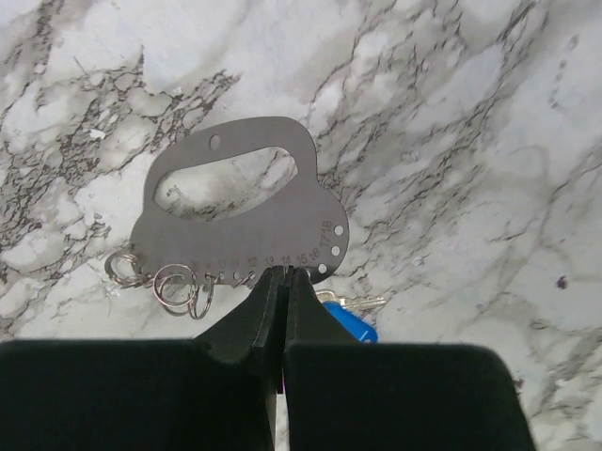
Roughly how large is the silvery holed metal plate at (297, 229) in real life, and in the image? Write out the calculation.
Physical size ≈ 12.0 cm
Edge pixels: (143, 203), (336, 198)
Size in pixels = sqrt((336 - 143)^2 + (203 - 198)^2) = 193 px
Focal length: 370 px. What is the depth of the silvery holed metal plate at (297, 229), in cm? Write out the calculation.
Distance from the camera = focal length * physical size / size in pixels = 370 * 12.0 / 193 = 23.0 cm
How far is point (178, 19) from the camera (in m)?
0.213
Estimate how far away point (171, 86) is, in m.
0.219
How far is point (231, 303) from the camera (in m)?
0.242
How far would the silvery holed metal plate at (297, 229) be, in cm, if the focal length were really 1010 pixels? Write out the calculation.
Distance from the camera = focal length * physical size / size in pixels = 1010 * 12.0 / 193 = 62.8 cm
